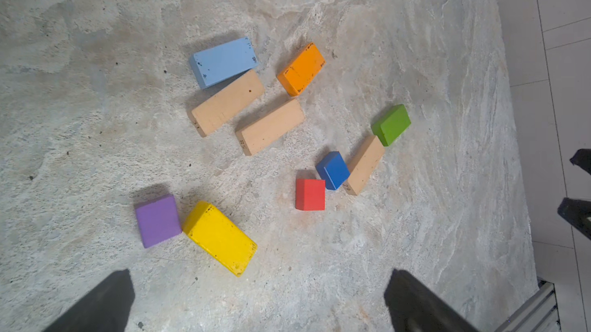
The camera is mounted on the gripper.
The left/right gap between the gripper fingers and the yellow rectangular wooden brick at pixel [209, 228] measures 38 mm left.
The left/right gap between the gripper fingers and the blue wooden cube at pixel [332, 168] measures 84 mm right.
The left/right gap between the gripper fingers and the purple cube at pixel [157, 214] measures 77 mm left.
The left/right gap between the gripper fingers and the red wooden cube at pixel [310, 189] measures 56 mm right.
The remaining forward travel before the fingers are even with the red wooden cube at pixel [310, 189] is 168 mm.
Along where the gripper points, the separation between its tips and the blue wooden cube at pixel [332, 168] is 191 mm.
